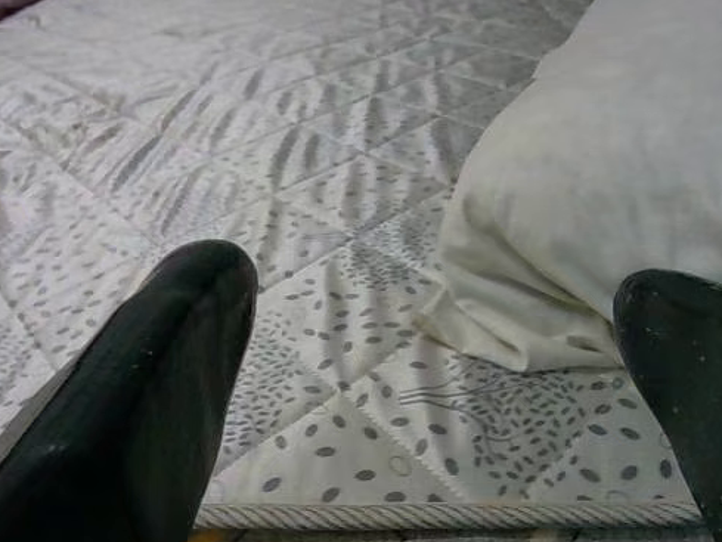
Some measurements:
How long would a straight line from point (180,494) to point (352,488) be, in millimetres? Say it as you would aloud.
Two hundred five millimetres.
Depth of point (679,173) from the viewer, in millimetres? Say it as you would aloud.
Two hundred forty-six millimetres.
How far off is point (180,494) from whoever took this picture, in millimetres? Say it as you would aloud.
Seventy-eight millimetres.
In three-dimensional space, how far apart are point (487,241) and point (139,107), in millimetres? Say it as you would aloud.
Five hundred ten millimetres.
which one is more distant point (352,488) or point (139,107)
Point (139,107).
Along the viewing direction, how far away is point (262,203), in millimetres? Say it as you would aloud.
Four hundred seventy-five millimetres.
